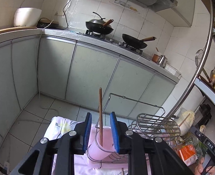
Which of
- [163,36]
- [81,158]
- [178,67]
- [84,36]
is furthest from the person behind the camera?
[163,36]

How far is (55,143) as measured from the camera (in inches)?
2.48

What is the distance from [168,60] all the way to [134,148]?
1469 millimetres

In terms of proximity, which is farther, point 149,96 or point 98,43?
point 149,96

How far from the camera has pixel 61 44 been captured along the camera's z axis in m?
0.706

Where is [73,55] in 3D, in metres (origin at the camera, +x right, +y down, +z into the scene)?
(-0.285, -0.281, 0.767)

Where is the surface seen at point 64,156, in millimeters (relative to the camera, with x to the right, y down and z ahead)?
(-28, 46, 48)

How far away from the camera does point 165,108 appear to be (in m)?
1.023

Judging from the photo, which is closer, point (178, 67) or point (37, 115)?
point (37, 115)

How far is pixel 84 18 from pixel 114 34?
471 millimetres

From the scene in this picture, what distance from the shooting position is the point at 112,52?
0.770 metres

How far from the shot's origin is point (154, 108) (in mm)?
1122

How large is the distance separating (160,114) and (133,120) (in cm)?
38.3

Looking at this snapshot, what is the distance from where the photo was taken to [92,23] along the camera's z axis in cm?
80.0

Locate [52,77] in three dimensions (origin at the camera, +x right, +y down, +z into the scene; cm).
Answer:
(-55.2, -10.5, 86.1)

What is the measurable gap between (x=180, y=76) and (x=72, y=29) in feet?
4.939

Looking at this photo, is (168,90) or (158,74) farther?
(168,90)

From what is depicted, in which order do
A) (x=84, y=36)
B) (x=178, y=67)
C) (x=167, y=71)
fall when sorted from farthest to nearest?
1. (x=178, y=67)
2. (x=167, y=71)
3. (x=84, y=36)

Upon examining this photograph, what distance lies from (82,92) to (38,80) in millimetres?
535

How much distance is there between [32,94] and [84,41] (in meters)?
0.795

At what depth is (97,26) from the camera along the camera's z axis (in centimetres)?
79.6

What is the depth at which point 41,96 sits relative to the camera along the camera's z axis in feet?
3.125

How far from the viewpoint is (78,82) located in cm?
90.4
